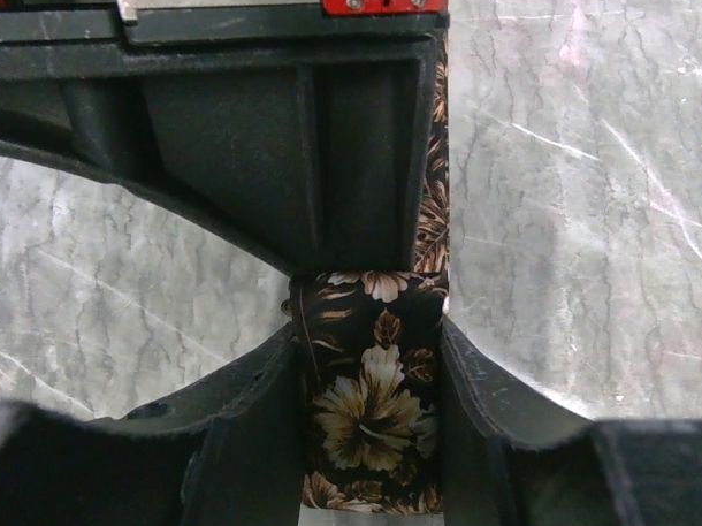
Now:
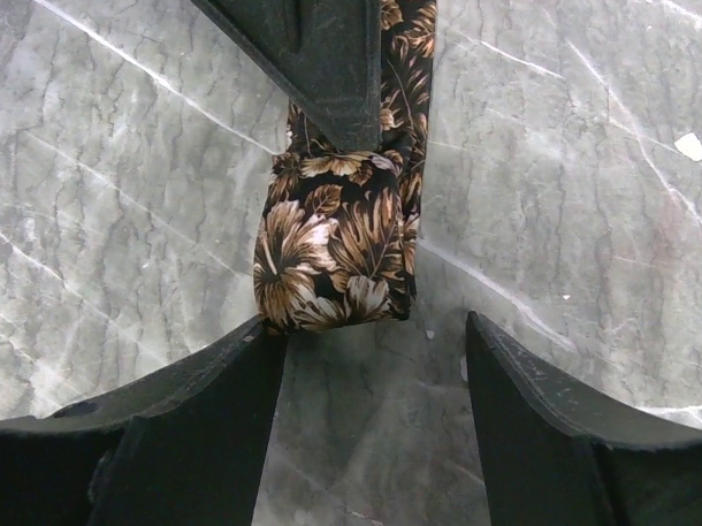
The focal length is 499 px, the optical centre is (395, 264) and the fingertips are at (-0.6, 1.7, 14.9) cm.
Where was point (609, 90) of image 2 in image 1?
[647, 171]
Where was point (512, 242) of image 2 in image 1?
[561, 343]
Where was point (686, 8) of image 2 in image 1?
out of view
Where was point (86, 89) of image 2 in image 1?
[97, 197]
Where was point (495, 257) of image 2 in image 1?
[544, 360]
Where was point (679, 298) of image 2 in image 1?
out of view
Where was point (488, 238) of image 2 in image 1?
[536, 341]
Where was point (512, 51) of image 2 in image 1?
[546, 133]
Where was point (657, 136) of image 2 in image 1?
[700, 219]
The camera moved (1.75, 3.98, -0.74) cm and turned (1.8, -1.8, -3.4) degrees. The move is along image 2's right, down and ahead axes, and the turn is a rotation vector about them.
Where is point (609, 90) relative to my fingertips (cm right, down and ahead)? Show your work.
Match in image 1: (647, 171)
Lens distortion: small
Without the rotation = (647, 171) rotated by (-1.8, 1.8, 3.4) degrees = (670, 201)
Parallax in y = 201 - 90 = 111 px
Pixels from centre = 201 - 264 = -63 px
Depth = (focal length * move down - pixels from centre * move ahead) / parallax = (499 * 3.98 - (-63) * (-0.74)) / 111 = (1986.02 - 46.62) / 111 = 1939.4 / 111 = 17.5 cm
Right of the camera = (x - centre x) * depth / focal length = (609 - 395) * 17.5 / 499 = 7.5 cm
Down from the camera = (y - centre y) * depth / focal length = (90 - 264) * 17.5 / 499 = -6.1 cm
Offset = (right, down, depth) - fingertips = (7.5, -6.1, 17.5) - (-0.6, 1.7, 14.9) = (8.1, -7.8, 2.6) cm
Between the fingers? no
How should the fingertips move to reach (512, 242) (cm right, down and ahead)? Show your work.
Match in image 1: (561, 343)
Lens distortion: small
Without the rotation = (561, 343) rotated by (-1.8, 1.8, 3.4) degrees = (574, 370)
Parallax in y = 370 - 242 = 128 px
Pixels from centre = 370 - 264 = 106 px
Depth = (focal length * move down - pixels from centre * move ahead) / parallax = (499 * 3.98 - 106 * (-0.74)) / 128 = (1986.02 - (-78.44)) / 128 = 2064.46 / 128 = 16.1 cm
Right of the camera = (x - centre x) * depth / focal length = (512 - 395) * 16.1 / 499 = 3.8 cm
Down from the camera = (y - centre y) * depth / focal length = (242 - 264) * 16.1 / 499 = -0.7 cm
Offset = (right, down, depth) - fingertips = (3.8, -0.7, 16.1) - (-0.6, 1.7, 14.9) = (4.4, -2.4, 1.2) cm
Between the fingers? no
